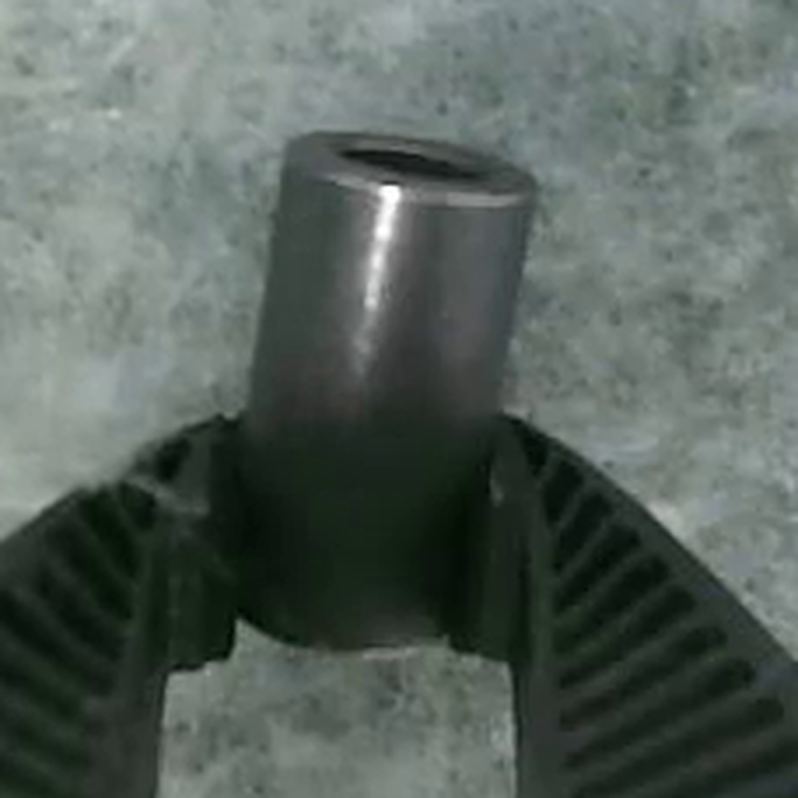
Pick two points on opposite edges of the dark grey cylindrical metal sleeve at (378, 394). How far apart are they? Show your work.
True size ~ 1.9 cm
Edge pixels: (252, 373), (498, 414)
Size in pixels = sqrt((498 - 252)**2 + (414 - 373)**2) = 249 px
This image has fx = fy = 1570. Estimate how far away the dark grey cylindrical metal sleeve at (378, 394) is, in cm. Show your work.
Depth = focal length * true size / size in pixels = 1570 * 1.9 / 249 = 12.0 cm
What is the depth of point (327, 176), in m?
0.115
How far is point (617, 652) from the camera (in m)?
0.103
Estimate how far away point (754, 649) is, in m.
0.100
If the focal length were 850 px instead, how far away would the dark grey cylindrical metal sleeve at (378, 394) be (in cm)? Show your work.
Depth = focal length * true size / size in pixels = 850 * 1.9 / 249 = 6.5 cm
